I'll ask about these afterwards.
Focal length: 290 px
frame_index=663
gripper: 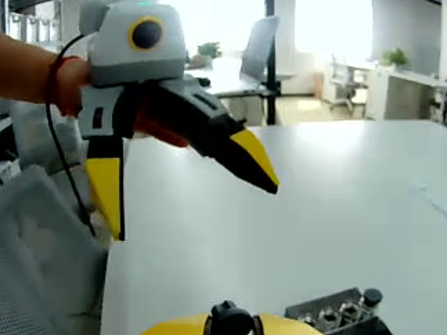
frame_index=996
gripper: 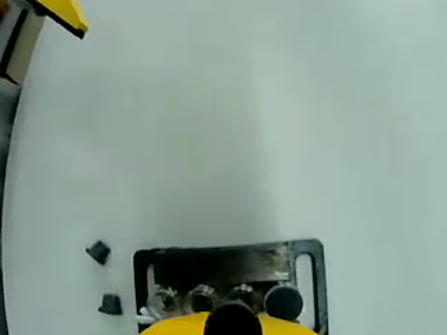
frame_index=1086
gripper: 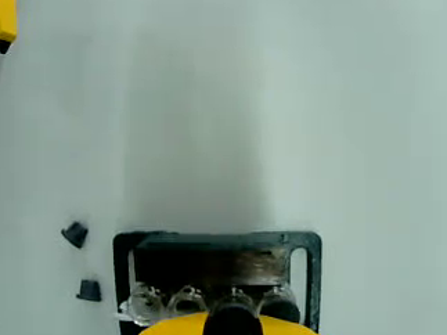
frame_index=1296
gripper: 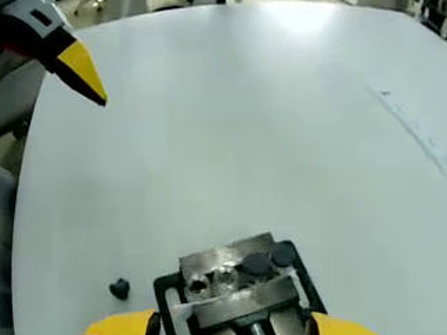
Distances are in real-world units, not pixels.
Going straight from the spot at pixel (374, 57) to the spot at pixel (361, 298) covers 53.7 cm.
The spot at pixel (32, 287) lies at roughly 23.4 cm from the camera.
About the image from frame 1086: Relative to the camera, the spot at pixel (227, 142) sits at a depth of 19.4 cm.
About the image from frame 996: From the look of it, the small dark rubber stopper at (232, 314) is 11.5 cm from the camera.
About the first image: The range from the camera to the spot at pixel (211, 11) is 406.4 cm.
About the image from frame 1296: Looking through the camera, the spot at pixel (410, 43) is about 66.8 cm away.
